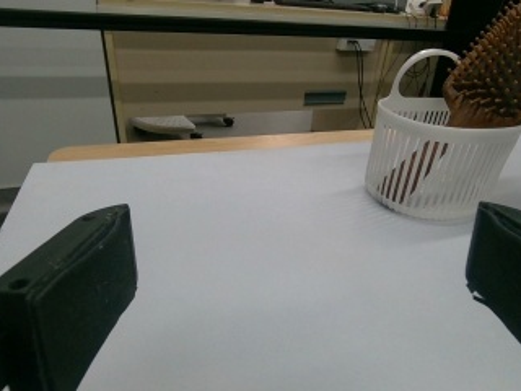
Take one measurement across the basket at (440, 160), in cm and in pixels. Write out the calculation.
Physical size ≈ 12.6 cm
Opposite edges: (379, 109), (501, 170)
Size in the image = √((501 - 379)² + (170 - 109)²) = 136 px
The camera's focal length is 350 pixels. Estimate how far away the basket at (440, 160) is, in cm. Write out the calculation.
Distance = focal length · physical size / size in the image = 350 · 12.6 / 136 = 32.4 cm
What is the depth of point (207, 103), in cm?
146.1
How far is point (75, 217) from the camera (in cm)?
30.2
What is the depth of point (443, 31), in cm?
134.8
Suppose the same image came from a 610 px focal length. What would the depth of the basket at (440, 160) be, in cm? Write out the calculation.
Distance = focal length · physical size / size in the image = 610 · 12.6 / 136 = 56.5 cm
